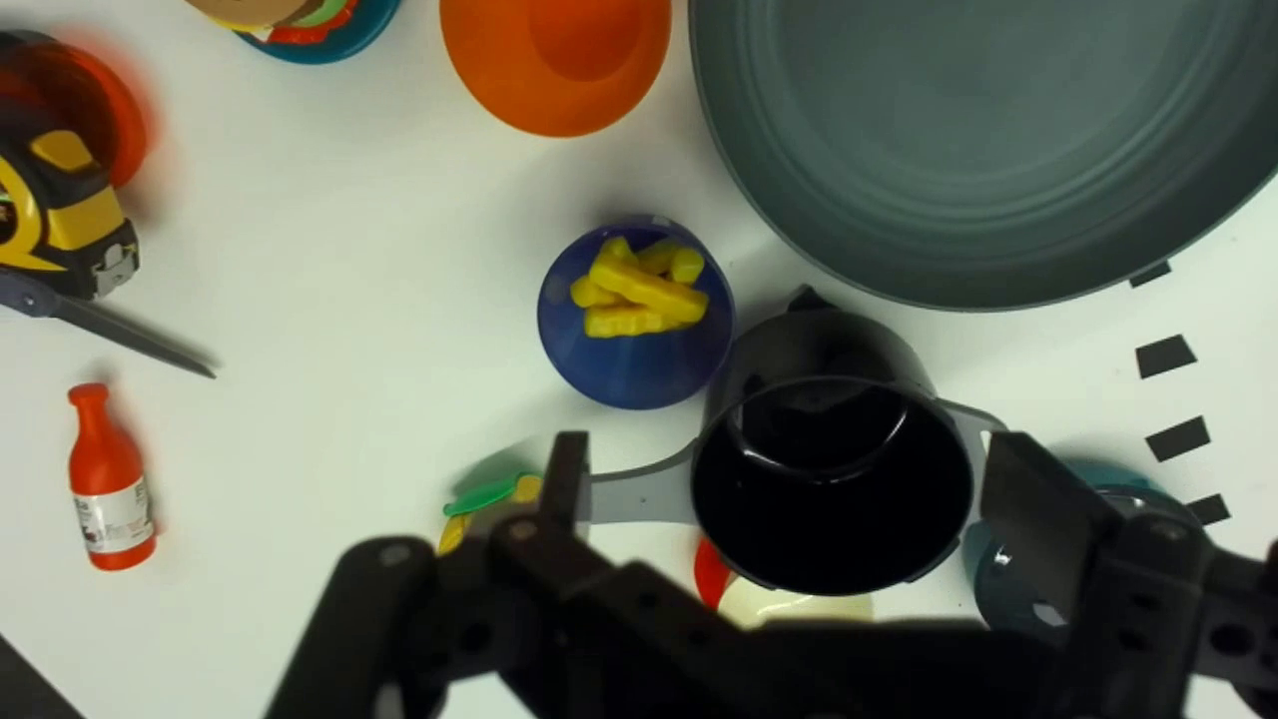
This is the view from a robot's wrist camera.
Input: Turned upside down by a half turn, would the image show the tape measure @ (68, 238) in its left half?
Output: no
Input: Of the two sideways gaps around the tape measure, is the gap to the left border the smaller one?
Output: yes
